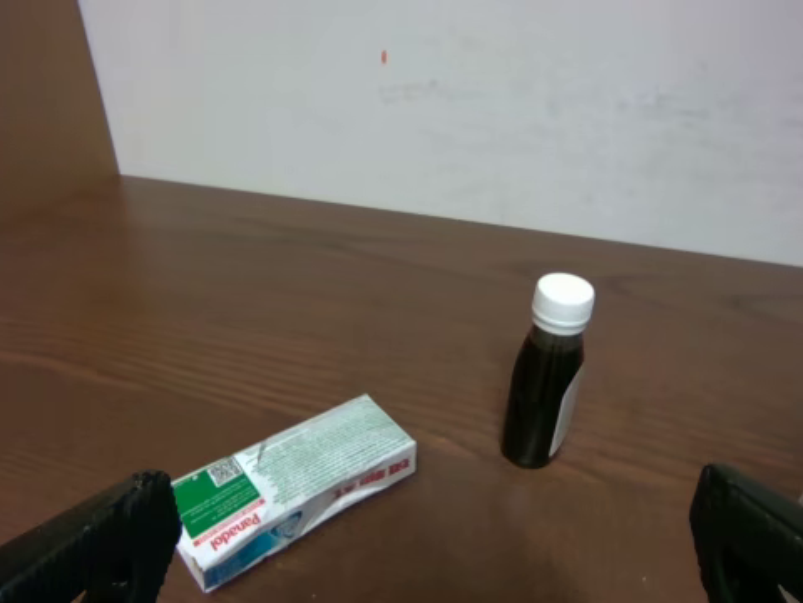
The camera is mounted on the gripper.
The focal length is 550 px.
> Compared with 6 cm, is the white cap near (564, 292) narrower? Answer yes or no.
Yes.
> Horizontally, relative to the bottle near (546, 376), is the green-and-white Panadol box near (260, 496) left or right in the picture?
Left.
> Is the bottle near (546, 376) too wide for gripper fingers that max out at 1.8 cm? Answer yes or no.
Yes.
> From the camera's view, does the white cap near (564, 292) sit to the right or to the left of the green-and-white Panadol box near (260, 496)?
Right.
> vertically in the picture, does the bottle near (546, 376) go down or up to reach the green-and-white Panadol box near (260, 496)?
Down.
